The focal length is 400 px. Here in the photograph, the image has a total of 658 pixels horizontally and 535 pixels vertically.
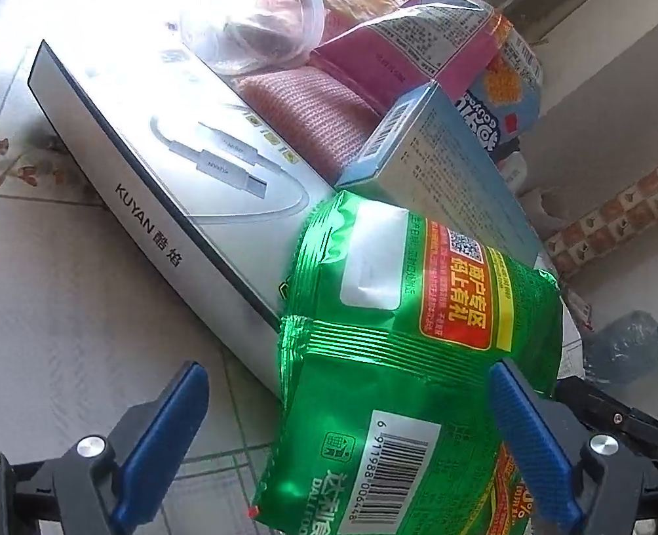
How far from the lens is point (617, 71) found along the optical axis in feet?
3.294

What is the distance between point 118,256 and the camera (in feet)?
0.471

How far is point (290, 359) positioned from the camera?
0.129 meters

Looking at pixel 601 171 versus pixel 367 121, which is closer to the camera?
pixel 367 121

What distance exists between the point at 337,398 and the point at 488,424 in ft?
0.196

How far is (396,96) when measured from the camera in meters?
0.226

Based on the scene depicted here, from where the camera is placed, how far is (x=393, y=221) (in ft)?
0.510

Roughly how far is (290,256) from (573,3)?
160.7cm

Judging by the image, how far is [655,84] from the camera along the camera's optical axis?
105.5 centimetres

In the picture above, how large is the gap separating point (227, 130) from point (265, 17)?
0.139 m

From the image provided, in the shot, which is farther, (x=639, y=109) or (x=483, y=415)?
(x=639, y=109)

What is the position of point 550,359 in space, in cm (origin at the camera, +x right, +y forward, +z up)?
(10.4, 16.6, -4.4)

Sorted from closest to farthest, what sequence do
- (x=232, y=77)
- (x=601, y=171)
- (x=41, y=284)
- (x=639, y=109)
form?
(x=41, y=284), (x=232, y=77), (x=639, y=109), (x=601, y=171)

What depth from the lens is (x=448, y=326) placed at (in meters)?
0.139

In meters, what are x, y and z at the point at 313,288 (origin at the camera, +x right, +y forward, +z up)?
(-0.005, 0.143, -0.007)

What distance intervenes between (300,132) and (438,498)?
6.92 inches

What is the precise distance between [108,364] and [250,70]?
0.184 meters

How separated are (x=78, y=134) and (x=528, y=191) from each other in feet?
5.861

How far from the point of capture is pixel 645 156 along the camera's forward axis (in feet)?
4.371

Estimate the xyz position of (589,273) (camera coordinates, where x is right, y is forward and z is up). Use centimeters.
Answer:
(116.2, 153.7, -3.2)

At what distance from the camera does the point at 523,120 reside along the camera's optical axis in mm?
254

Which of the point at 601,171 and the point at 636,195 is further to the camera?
the point at 601,171

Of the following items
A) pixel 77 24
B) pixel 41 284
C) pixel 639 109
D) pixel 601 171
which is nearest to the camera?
pixel 41 284
